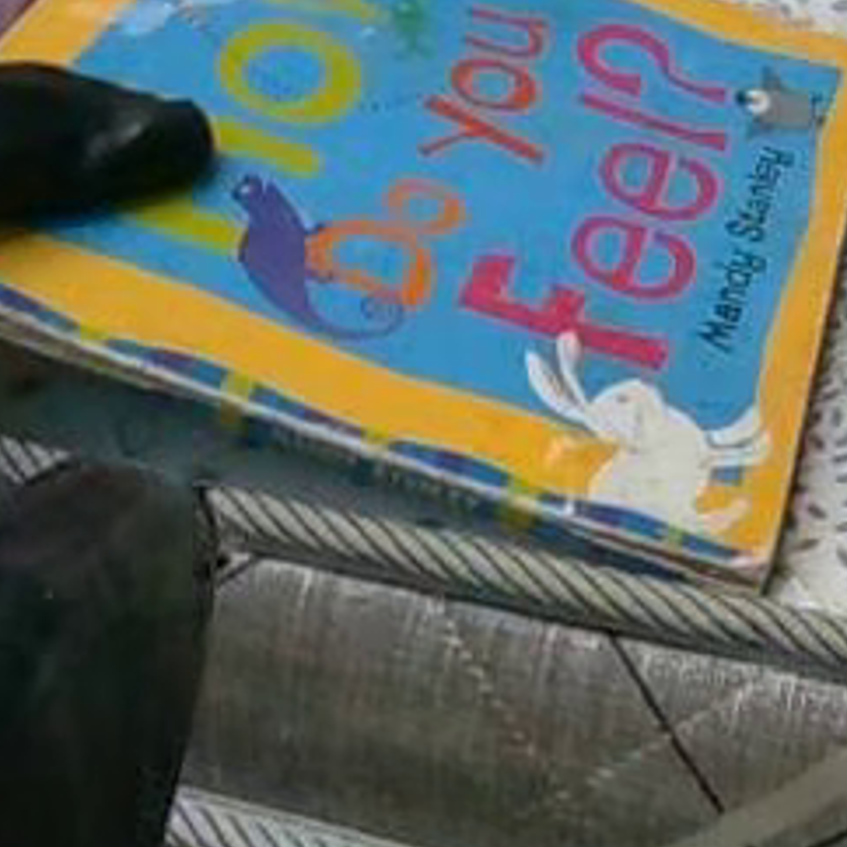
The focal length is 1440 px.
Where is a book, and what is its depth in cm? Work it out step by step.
Location: (502, 253)
Edges: (9, 35), (820, 335)
Size in the image = √((820 − 9)² + (335 − 35)²) = 865 px
True size ≈ 18.9 cm
Distance = focal length × true size ÷ size in the image = 1440 × 18.9 ÷ 865 = 31.5 cm
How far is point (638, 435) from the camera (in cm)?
28.8
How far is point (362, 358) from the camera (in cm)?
28.7
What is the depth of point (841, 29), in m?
0.383
